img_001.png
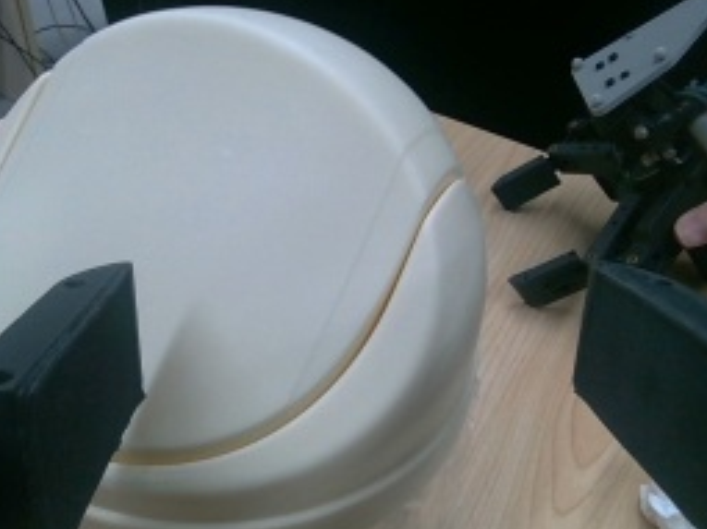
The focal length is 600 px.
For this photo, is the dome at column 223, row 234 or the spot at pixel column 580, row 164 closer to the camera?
Weighing the dome at column 223, row 234 against the spot at pixel column 580, row 164 for camera distance, the nearer is the dome at column 223, row 234.
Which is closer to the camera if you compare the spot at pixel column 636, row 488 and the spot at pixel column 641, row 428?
Of the spot at pixel column 641, row 428 and the spot at pixel column 636, row 488, the one nearer the lens is the spot at pixel column 641, row 428.
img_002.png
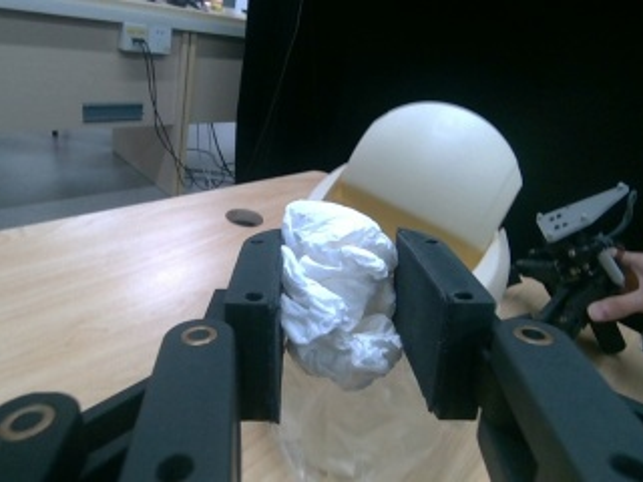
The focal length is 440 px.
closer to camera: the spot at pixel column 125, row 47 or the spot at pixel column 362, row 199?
In this photo, of the spot at pixel column 125, row 47 and the spot at pixel column 362, row 199, the one closer to the camera is the spot at pixel column 362, row 199.
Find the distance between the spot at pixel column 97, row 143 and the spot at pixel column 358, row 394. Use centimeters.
In the real scene, the spot at pixel column 97, row 143 and the spot at pixel column 358, row 394 are separated by 228.0 cm, point to point.
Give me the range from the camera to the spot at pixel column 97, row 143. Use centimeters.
The depth of the spot at pixel column 97, row 143 is 211.7 cm.
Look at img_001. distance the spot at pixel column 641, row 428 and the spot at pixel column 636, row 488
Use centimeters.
The spot at pixel column 636, row 488 lies at a distance from the spot at pixel column 641, row 428 of about 21.9 cm.
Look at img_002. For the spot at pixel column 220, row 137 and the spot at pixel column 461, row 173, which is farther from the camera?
Of the spot at pixel column 220, row 137 and the spot at pixel column 461, row 173, the more distant from the viewpoint is the spot at pixel column 220, row 137.
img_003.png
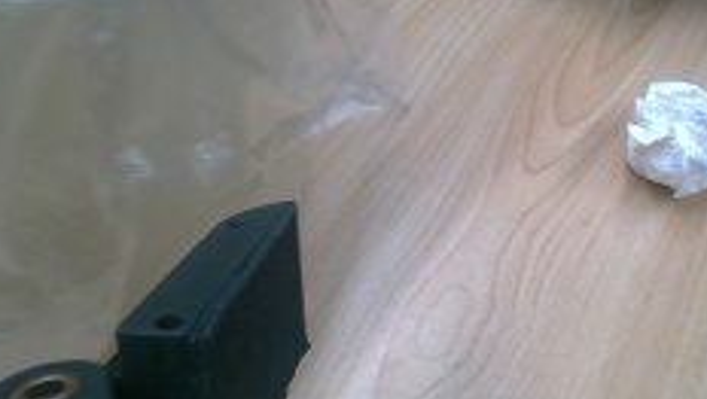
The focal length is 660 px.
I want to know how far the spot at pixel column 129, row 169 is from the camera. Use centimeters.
The z-distance from the camera to the spot at pixel column 129, row 169 is 10.6 cm.
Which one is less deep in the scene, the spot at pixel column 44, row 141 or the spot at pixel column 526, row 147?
Of the spot at pixel column 44, row 141 and the spot at pixel column 526, row 147, the camera is closer to the spot at pixel column 44, row 141.
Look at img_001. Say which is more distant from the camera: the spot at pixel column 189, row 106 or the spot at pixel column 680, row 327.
Between the spot at pixel column 189, row 106 and the spot at pixel column 680, row 327, the more distant from the lens is the spot at pixel column 189, row 106.
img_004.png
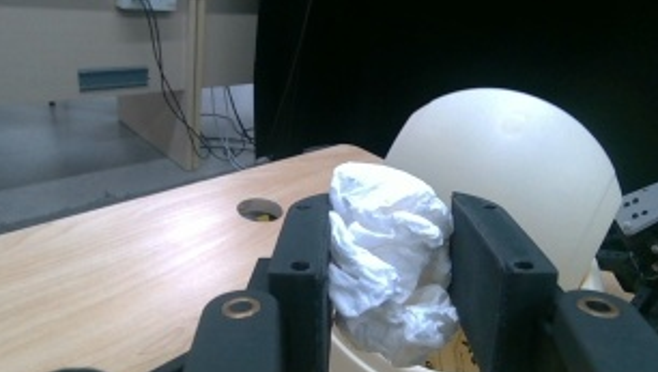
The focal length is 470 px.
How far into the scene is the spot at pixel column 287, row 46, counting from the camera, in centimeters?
Measured from the camera, the spot at pixel column 287, row 46 is 143.8 cm away.
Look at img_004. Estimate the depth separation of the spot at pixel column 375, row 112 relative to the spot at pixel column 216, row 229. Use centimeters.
The camera's distance to the spot at pixel column 375, row 112 is greater than its distance to the spot at pixel column 216, row 229 by 82.0 cm.
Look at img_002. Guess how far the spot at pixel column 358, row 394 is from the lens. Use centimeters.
Seen from the camera, the spot at pixel column 358, row 394 lies at a depth of 23.6 cm.
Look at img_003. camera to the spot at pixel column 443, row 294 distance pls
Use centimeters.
The distance from the camera to the spot at pixel column 443, row 294 is 18.4 cm.
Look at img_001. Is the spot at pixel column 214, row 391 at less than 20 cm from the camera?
Yes.
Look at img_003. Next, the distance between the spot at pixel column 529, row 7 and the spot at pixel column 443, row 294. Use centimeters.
The spot at pixel column 529, row 7 and the spot at pixel column 443, row 294 are 15.4 cm apart.
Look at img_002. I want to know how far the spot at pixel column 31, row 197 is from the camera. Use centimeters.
From the look of it, the spot at pixel column 31, row 197 is 153.9 cm from the camera.
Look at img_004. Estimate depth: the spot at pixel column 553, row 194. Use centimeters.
Relative to the camera, the spot at pixel column 553, row 194 sits at a depth of 16.5 cm.
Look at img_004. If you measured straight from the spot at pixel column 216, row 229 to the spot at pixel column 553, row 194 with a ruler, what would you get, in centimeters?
Going straight from the spot at pixel column 216, row 229 to the spot at pixel column 553, row 194 covers 35.4 cm.
